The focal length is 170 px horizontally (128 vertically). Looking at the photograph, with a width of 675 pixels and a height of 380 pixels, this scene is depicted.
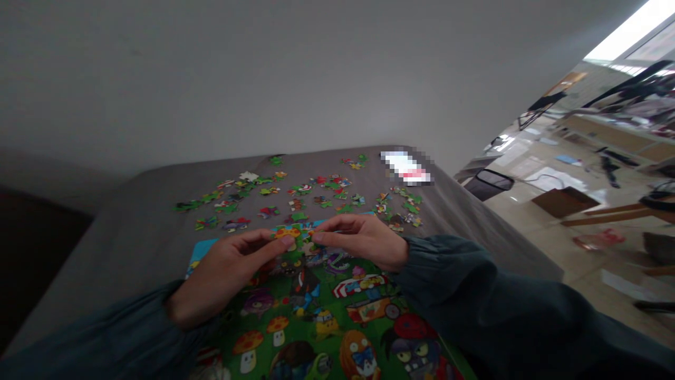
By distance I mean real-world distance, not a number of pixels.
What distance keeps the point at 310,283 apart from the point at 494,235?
1.124 ft

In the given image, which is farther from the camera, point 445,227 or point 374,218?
point 445,227

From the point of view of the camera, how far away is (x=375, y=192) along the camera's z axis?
36.9cm

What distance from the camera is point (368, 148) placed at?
49.0 cm

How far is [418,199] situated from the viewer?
37.0cm

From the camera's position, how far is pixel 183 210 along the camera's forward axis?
0.975 feet

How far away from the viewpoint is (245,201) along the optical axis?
319 millimetres

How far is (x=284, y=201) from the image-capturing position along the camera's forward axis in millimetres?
332

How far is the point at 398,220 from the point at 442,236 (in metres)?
0.098

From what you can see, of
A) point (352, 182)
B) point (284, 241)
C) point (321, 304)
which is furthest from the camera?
point (352, 182)

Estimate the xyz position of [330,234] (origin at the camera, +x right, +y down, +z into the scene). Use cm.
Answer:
(-1.5, 6.9, 19.9)

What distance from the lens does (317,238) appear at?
0.661ft

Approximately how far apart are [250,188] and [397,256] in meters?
0.312

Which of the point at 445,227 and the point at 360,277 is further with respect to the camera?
the point at 445,227

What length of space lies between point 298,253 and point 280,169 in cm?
27.2

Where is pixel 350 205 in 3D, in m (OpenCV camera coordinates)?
(0.017, 0.041, 0.342)

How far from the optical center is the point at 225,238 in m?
0.185

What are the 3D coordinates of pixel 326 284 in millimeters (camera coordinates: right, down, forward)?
(-23, 169, 230)

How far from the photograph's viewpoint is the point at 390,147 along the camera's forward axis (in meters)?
0.496

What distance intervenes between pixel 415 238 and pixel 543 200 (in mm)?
2023

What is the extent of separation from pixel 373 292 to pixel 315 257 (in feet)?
0.327

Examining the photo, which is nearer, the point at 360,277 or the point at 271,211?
the point at 360,277

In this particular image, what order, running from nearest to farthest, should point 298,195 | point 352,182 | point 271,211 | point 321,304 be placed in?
point 321,304
point 271,211
point 298,195
point 352,182
